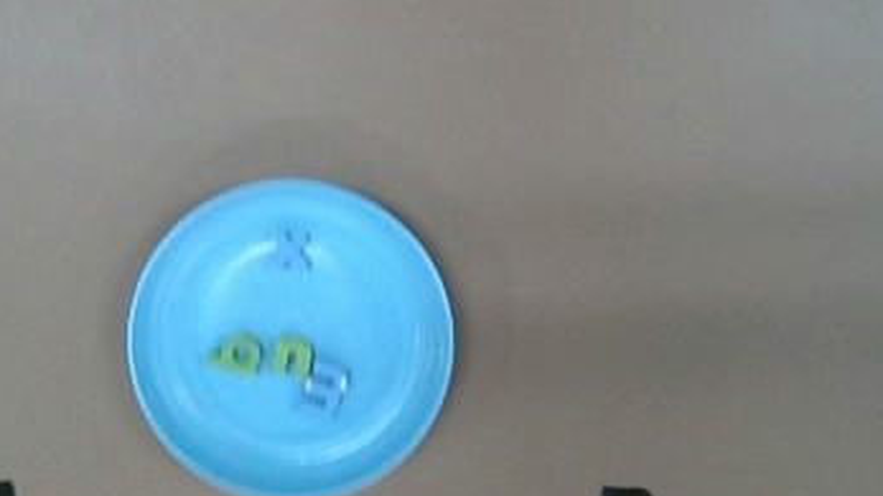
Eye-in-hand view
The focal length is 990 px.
need width of the blue plate
Tell me briefly.
The breadth of the blue plate is about 0.201 meters.
What depth does the camera see the blue plate at? Tell me briefly.
The range from the camera to the blue plate is 0.621 meters.
